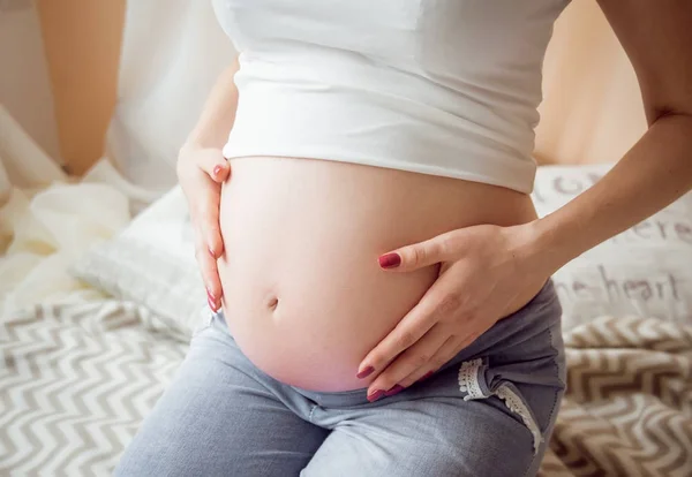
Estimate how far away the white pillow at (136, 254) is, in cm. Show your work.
Edges: (75, 275), (183, 195)
Actual size ≈ 23.9 cm
Size in the image = √((183 - 75)² + (275 - 195)²) = 134 px
Focal length ≈ 690 px
Depth = focal length · actual size / size in the image = 690 · 23.9 / 134 = 123.1 cm
